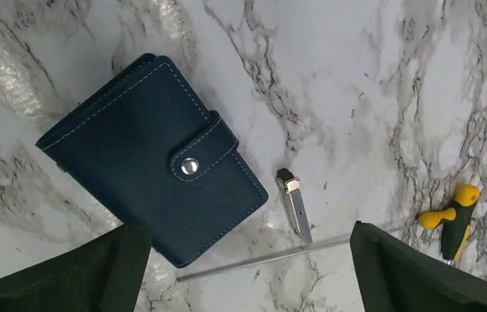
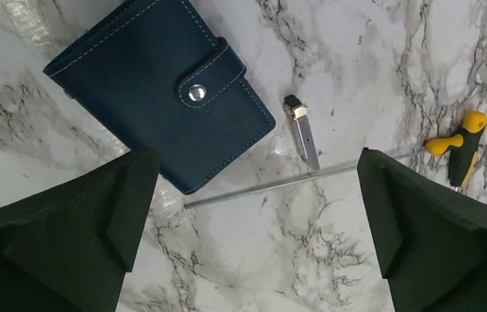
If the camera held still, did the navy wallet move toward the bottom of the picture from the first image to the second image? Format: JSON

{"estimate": "no"}

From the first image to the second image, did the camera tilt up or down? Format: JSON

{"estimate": "down"}

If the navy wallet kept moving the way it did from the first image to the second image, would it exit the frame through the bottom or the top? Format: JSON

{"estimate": "the top"}

